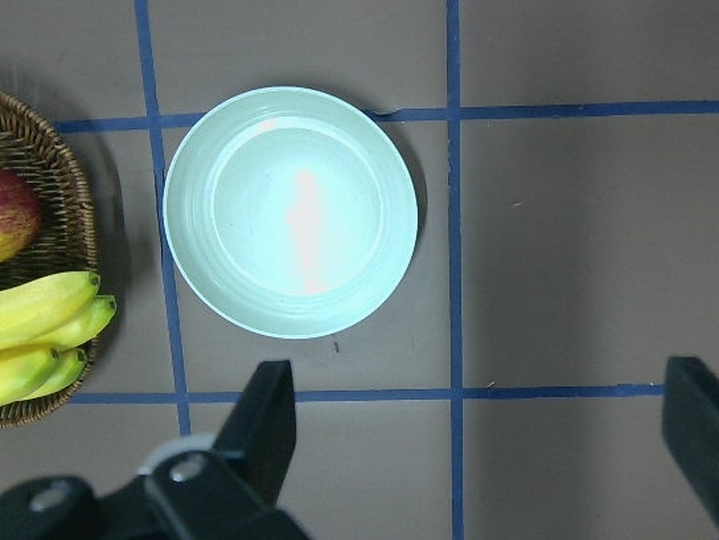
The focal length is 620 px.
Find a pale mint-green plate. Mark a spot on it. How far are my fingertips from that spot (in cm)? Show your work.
Where the fingertips would meet: at (478, 370), depth: about 15.9 cm
Pale mint-green plate: at (292, 205), depth: about 49.5 cm
Forward = object depth - fingertip depth = 49.5 - 15.9 = 33.6 cm
Right of the fingertips: about -12.4 cm
Down from the fingertips: about -5.0 cm
Straight-line distance = sqrt(forward^2 + right^2 + down^2) = sqrt(33.6^2 + (-12.4)^2 + (-5.0)^2) = 36.2 cm
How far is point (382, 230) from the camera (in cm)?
49.3
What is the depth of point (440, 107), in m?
0.48
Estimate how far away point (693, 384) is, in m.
0.13
